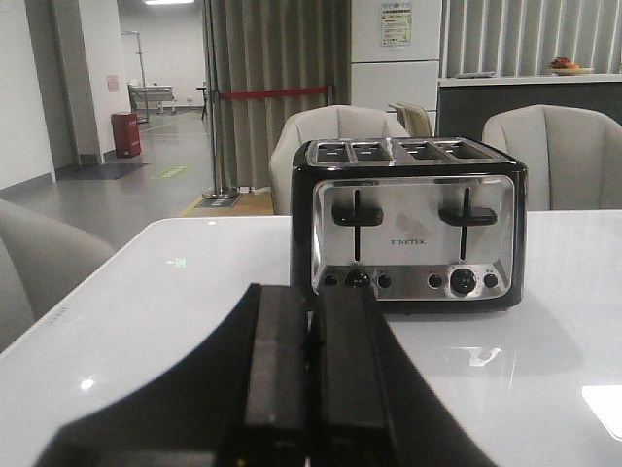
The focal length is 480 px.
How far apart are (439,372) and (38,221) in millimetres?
623

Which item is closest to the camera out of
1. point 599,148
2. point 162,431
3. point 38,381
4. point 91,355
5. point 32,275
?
point 162,431

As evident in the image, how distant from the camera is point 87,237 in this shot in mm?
778

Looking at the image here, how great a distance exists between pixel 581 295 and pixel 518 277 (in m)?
0.126

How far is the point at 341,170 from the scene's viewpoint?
51.0 cm

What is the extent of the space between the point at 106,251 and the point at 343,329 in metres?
0.768

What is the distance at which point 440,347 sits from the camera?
48.6 centimetres

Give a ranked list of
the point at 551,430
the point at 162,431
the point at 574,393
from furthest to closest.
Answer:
the point at 574,393 > the point at 551,430 > the point at 162,431

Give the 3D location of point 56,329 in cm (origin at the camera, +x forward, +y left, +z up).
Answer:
(54.5, 28.9, -13.3)

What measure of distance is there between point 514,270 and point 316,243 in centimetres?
22.0

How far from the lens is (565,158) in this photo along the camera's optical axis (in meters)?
1.396

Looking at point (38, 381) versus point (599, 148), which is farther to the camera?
point (599, 148)

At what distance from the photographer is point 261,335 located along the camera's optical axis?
0.303 ft

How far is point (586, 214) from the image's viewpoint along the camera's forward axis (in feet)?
2.968

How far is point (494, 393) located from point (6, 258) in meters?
0.650

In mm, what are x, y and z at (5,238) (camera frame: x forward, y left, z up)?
(685, 437, -38)

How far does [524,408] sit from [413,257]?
184mm

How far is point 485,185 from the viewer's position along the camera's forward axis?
19.81 inches

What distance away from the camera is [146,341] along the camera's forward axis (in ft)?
1.689

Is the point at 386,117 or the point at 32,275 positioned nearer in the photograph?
the point at 32,275

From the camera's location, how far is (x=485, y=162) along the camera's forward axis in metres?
0.508

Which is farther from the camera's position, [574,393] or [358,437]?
[574,393]

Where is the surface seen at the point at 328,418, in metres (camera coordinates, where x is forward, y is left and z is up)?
(0.072, -0.003, -0.031)
